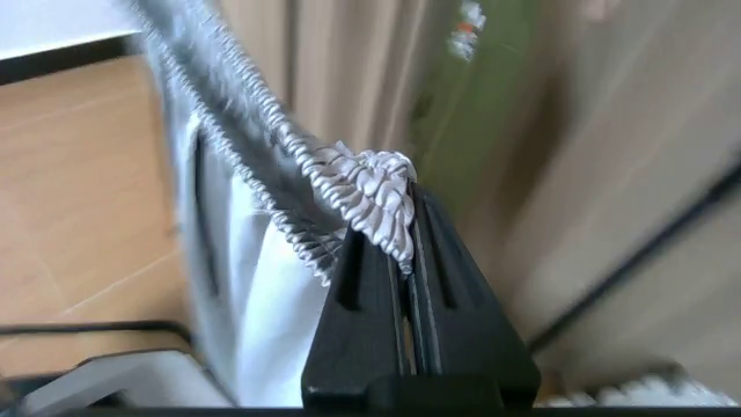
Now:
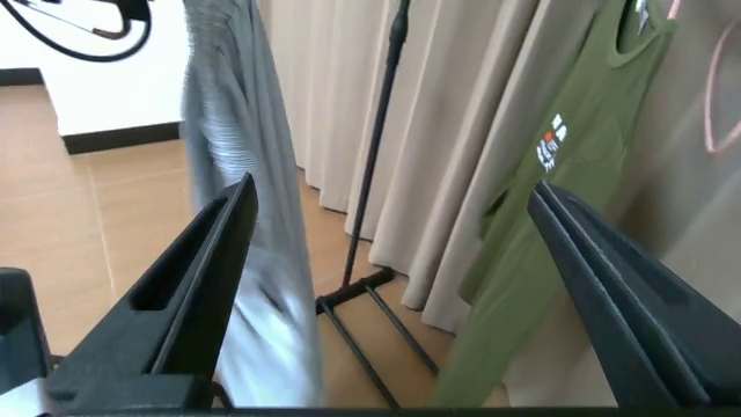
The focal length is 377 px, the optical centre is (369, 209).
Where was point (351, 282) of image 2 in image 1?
hidden
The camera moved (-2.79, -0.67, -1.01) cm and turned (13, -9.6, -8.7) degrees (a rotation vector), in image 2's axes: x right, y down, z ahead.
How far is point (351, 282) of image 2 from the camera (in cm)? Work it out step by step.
Match in image 1: hidden, so can't triangulate
Depth by eye ≈ 120.7 cm
